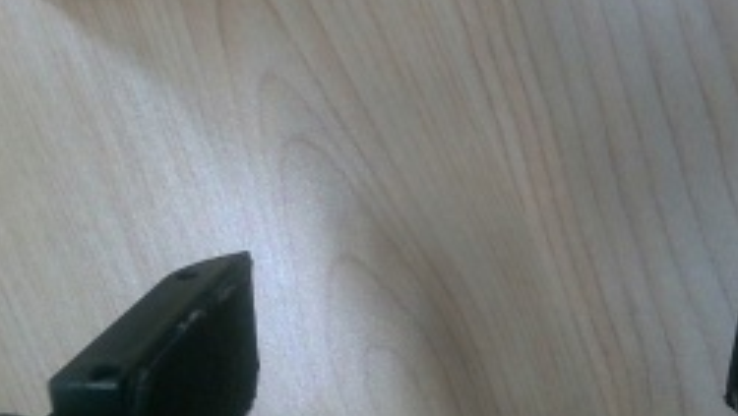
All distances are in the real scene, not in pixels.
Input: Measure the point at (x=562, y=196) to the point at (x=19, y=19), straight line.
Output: 132 millimeters
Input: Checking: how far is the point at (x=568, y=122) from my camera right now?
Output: 146 millimeters
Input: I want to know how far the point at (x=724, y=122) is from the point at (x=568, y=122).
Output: 36 millimeters
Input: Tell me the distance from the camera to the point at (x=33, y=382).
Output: 160 millimeters
